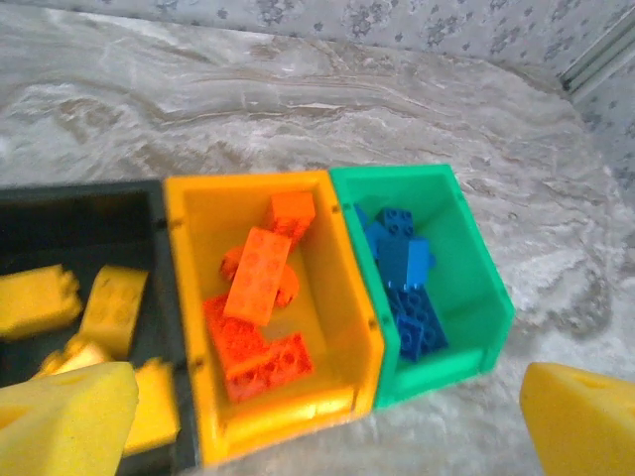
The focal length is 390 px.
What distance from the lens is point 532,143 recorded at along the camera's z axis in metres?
0.54

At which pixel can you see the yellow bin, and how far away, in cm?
(347, 288), 27.6 cm

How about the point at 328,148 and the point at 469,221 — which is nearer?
the point at 469,221

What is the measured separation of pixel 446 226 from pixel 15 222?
0.32 metres

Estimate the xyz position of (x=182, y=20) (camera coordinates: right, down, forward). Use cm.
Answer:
(-15.6, -24.2, 42.8)

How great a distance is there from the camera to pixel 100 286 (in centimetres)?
26.9

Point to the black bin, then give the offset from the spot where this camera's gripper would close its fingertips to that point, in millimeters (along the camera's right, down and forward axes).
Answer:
(80,212), offset (-156, -52, 154)

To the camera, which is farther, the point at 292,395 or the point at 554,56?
the point at 554,56

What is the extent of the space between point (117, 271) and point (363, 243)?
0.18m

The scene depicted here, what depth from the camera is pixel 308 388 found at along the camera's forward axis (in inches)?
11.86

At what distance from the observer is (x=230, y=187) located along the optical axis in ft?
0.89

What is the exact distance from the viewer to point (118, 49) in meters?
0.39

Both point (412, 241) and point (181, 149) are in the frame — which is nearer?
point (412, 241)

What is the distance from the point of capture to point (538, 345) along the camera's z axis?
0.40m

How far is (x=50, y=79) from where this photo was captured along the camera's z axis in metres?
0.35

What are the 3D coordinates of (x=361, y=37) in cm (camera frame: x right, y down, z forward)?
(5.1, -26.3, 50.4)

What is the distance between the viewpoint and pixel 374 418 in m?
0.31

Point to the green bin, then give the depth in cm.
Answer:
(476, 269), 32.4 cm

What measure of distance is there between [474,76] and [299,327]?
0.46 m

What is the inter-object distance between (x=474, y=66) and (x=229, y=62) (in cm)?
36.6
